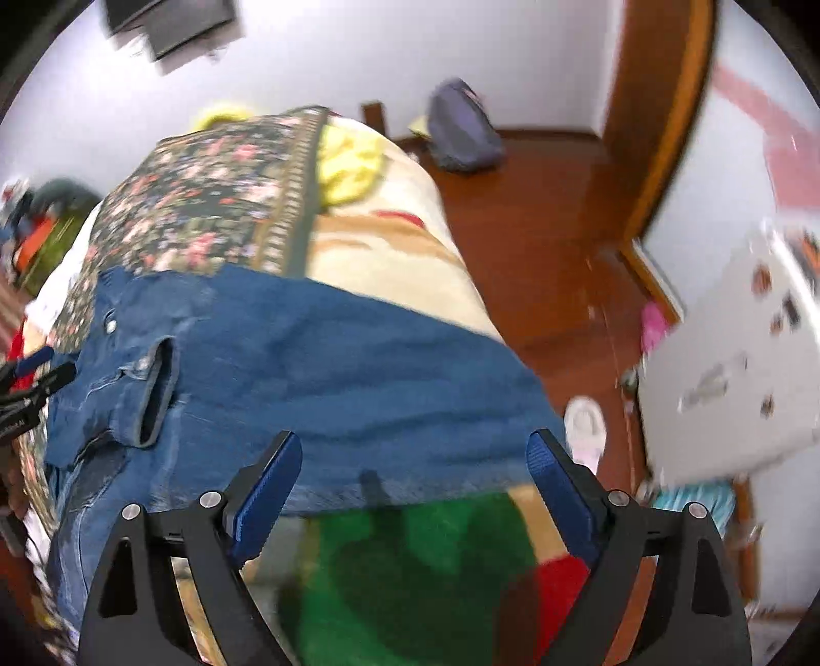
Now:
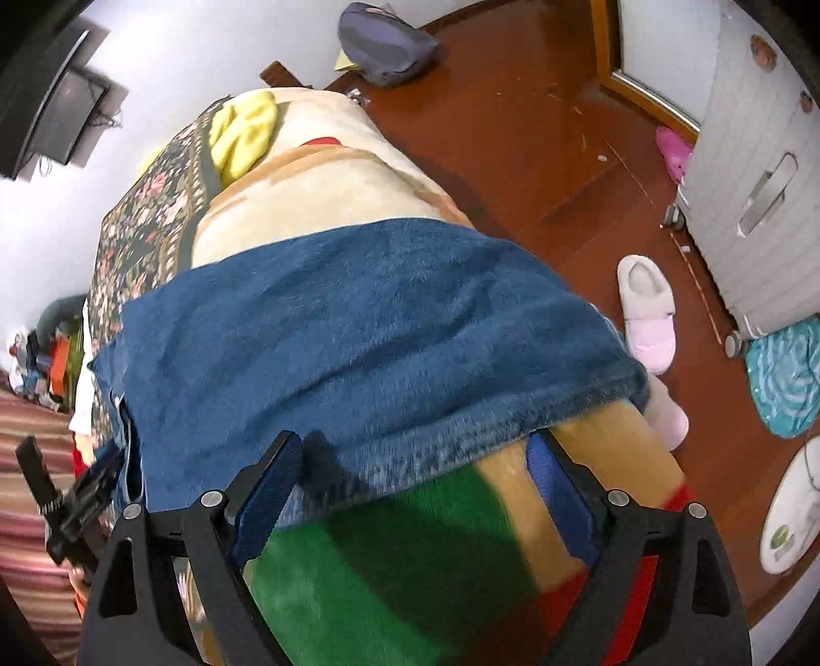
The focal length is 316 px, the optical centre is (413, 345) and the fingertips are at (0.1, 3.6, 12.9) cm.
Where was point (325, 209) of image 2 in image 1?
[436, 299]
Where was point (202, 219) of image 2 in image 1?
[315, 234]
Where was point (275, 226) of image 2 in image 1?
[399, 291]
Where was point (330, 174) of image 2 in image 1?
[439, 271]
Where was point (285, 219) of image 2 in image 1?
[407, 290]
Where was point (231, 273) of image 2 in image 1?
[370, 313]
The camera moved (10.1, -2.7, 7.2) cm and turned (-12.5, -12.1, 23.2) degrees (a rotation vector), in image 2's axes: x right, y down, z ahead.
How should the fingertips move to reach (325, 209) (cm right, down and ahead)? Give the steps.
Match in image 1: (436, 299)
Lens distortion: small
Without the rotation = (436, 299) rotated by (12.5, 12.1, -23.2) degrees = (470, 204)
Disparity in x = 470 − 325 = 145 px
Pixels from centre = 470 − 413 = 57 px
Depth = (focal length × move right − pixels from centre × move ahead) ÷ disparity = (316 × 10.1 − 57 × 7.2) ÷ 145 = (3191.6 − 410.4) ÷ 145 = 2781.2 ÷ 145 = 19.2 cm
Right of the camera ≈ -5.9 cm
Down from the camera ≈ -9.1 cm
Offset = (right, down, depth) − fingertips = (-5.9, -9.1, 19.2) − (0.1, 3.6, 12.9) = (-6.0, -12.7, 6.3) cm
Is that point where the fingertips would close? no
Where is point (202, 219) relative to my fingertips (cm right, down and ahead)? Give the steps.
Match in image 1: (315, 234)
Lens distortion: too large to triangulate
Estimated depth ≈ 21.7 cm
Right of the camera ≈ -18.7 cm
Down from the camera ≈ -11.2 cm
Offset = (right, down, depth) − fingertips = (-18.7, -11.2, 21.7) − (0.1, 3.6, 12.9) = (-18.8, -14.8, 8.8) cm
Is that point where the fingertips would close? no
